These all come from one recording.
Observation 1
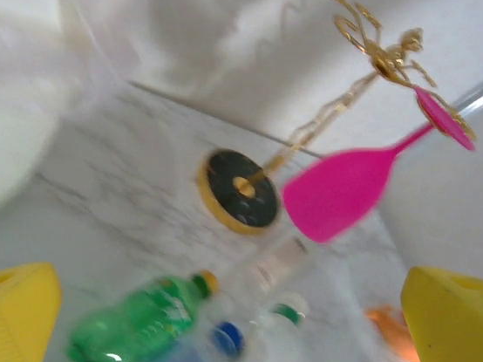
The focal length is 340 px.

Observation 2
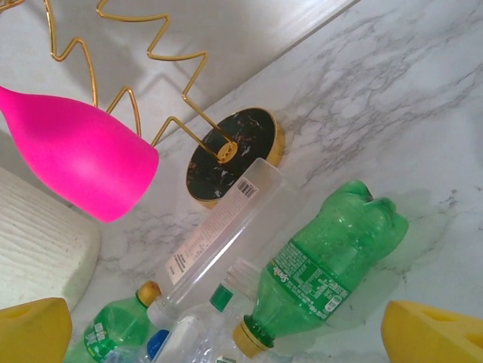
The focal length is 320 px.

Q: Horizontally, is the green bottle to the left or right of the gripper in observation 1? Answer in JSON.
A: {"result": "left"}
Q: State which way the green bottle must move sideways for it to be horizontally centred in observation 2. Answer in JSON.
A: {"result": "left"}
